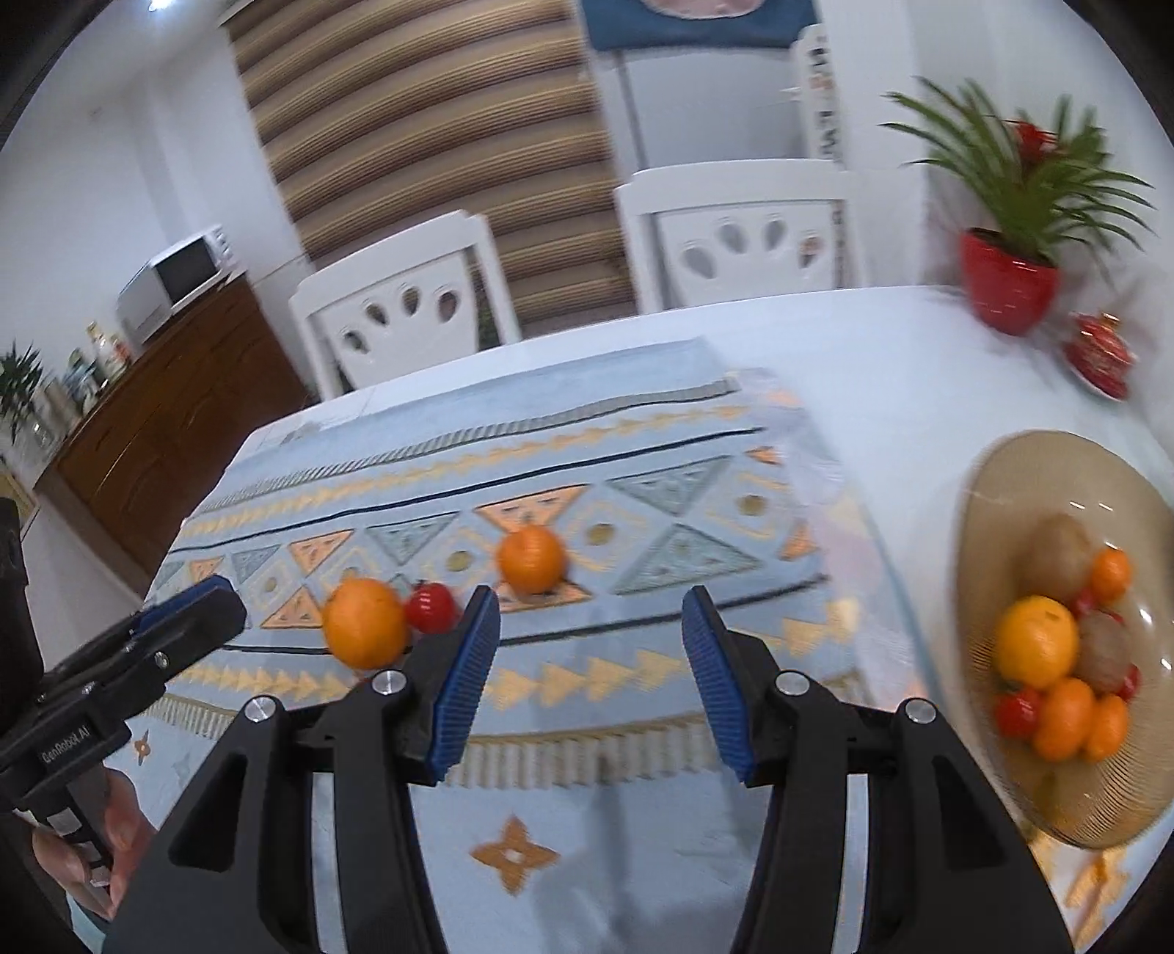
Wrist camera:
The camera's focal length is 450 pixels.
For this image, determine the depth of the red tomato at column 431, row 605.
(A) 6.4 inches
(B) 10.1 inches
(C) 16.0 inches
(B) 10.1 inches
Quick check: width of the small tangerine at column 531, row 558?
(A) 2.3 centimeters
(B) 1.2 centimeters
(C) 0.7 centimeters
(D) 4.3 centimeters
(D) 4.3 centimeters
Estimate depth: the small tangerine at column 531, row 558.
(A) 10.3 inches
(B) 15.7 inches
(A) 10.3 inches
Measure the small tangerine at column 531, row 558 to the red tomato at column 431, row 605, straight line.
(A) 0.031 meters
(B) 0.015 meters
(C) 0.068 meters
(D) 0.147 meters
(C) 0.068 meters
